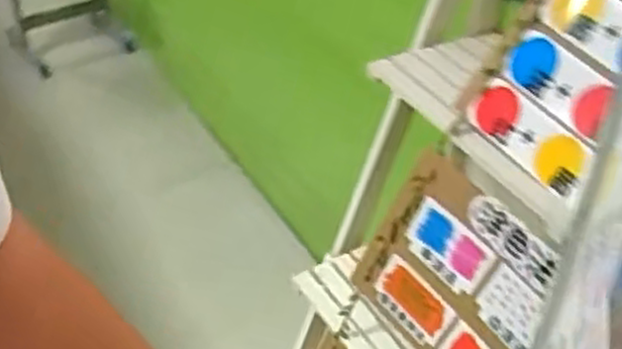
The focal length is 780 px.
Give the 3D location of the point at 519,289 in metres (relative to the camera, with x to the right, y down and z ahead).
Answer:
(0.219, 0.121, 0.814)

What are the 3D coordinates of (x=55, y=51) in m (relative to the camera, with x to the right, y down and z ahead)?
(-0.876, -0.421, 2.687)

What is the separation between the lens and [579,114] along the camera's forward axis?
749 mm

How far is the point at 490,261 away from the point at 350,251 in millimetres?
339

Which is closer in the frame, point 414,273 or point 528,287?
point 528,287

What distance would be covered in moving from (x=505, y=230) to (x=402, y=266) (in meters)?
0.154

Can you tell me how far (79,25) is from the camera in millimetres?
2676

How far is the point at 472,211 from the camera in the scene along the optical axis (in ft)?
2.749

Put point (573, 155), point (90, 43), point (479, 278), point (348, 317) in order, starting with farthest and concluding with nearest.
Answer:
point (90, 43), point (348, 317), point (479, 278), point (573, 155)

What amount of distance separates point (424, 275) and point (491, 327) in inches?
3.95

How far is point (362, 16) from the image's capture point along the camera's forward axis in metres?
1.515

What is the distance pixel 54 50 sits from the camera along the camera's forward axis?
8.832ft

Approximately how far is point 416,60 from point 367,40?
55.8cm

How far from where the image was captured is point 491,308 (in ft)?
2.764

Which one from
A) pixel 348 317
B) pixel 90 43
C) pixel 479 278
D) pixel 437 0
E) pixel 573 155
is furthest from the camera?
pixel 90 43

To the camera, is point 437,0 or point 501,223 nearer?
point 501,223

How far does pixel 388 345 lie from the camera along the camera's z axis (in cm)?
101.2

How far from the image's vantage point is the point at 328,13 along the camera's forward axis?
1624 millimetres

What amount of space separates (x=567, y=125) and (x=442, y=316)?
10.82 inches

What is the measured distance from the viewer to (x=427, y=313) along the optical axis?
0.913 m

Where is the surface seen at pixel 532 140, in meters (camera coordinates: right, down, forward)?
(0.223, -0.034, 0.784)

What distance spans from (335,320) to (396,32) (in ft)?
1.878

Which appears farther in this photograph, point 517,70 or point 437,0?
point 437,0
